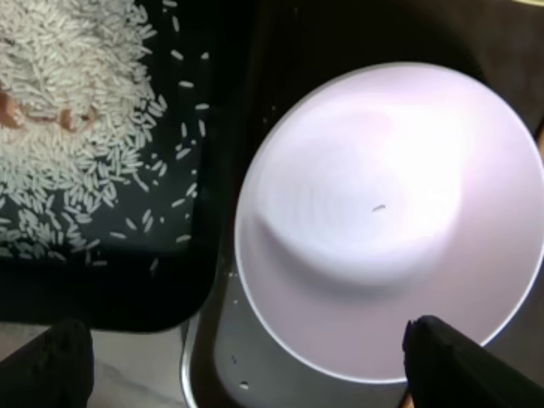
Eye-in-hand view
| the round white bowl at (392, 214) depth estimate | 8.7 inches. |
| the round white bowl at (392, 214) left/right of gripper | Right. |
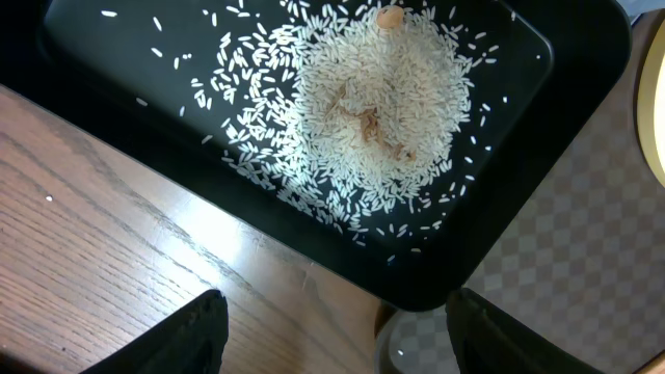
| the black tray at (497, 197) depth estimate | 7.9 inches. |
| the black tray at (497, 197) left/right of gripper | Right. |
